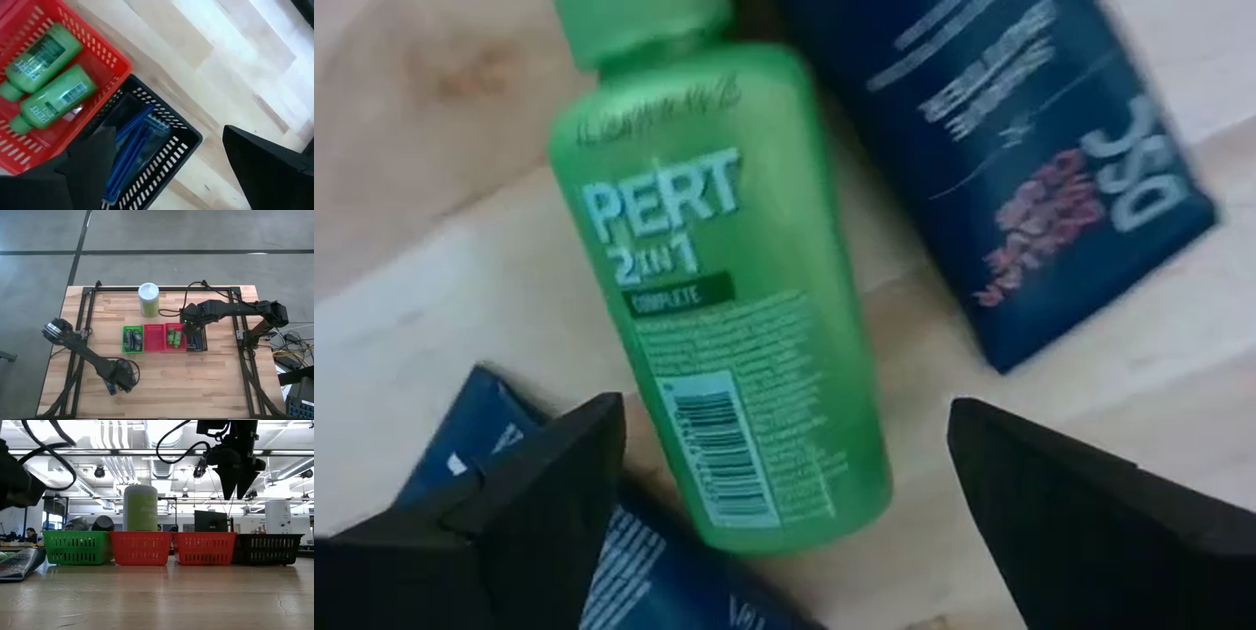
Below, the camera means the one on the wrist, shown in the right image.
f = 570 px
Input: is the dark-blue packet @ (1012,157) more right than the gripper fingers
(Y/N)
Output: Y
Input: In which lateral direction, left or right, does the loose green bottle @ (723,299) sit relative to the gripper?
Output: left
